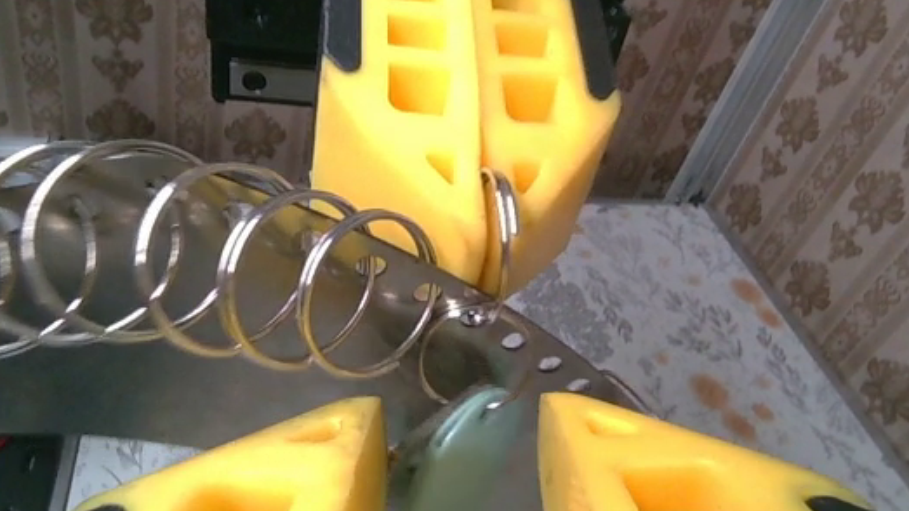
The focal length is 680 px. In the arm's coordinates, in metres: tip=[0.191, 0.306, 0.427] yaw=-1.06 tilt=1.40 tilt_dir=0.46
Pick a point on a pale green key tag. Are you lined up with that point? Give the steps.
Pale green key tag: pixel (459, 464)
Where the gripper would land if lowered vertically: (461, 432)
Gap right in the image: about 0.001 m
Gap up in the image: about -0.002 m
Image right, in the arm's axes = (cos(yaw), sin(yaw)) = (cos(-1.06), sin(-1.06)) = (0.489, -0.872)
Image up, in the arm's axes = (-sin(yaw), cos(yaw)) = (0.872, 0.489)
Move = gap right * image right + gap up * image up = 0.001 * (0.489, -0.872) + (-0.002) * (0.872, 0.489) = (-0.001, -0.002) m
New position = tip + move = (0.191, 0.306) + (-0.001, -0.002) = (0.190, 0.304) m
Distance to move = sqrt((-0.001)^2 + (-0.002)^2) = 0.002 m
Lined up (within 0.02 m)? 0.002 < 0.02, so yes
